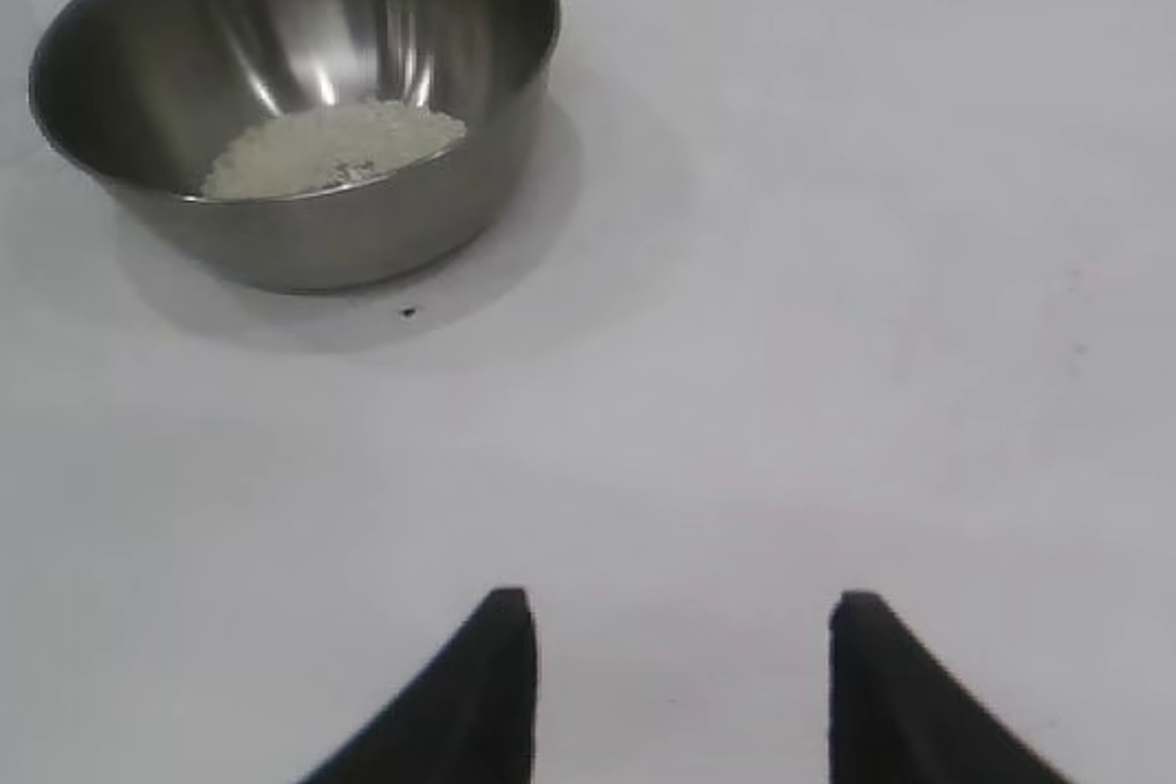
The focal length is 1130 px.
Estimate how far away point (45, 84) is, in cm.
41.3
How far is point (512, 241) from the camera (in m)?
0.467
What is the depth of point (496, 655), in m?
0.103
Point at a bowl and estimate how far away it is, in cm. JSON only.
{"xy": [256, 16], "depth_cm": 50.5}
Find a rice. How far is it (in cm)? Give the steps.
Position in the image: (316, 148)
Endpoints: (208, 176), (447, 116)
Size in pixels = √((447 - 208)² + (176 - 116)²) = 246 px
Actual size ≈ 10.5 cm
Depth = focal length × actual size / size in pixels = 1130 × 10.5 / 246 = 48.2 cm
